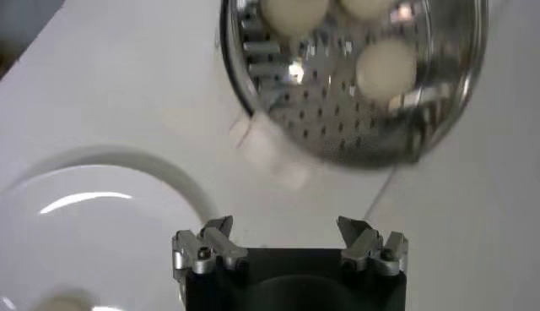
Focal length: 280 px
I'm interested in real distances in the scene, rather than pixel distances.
I'd like to know the distance between pixel (333, 117) and pixel (240, 143).
approx. 17.1cm

I'd like to know the distance between pixel (407, 229) and pixel (165, 49).
approx. 57.1cm

I'd like to know the distance between pixel (57, 212) and pixel (483, 174).
approx. 83.6cm

Am I right that pixel (79, 154) is closer to the camera than pixel (483, 174), or not? True or false?
true

Does the camera see pixel (333, 117) from a shorter distance than pixel (240, 143)? True or false?
true

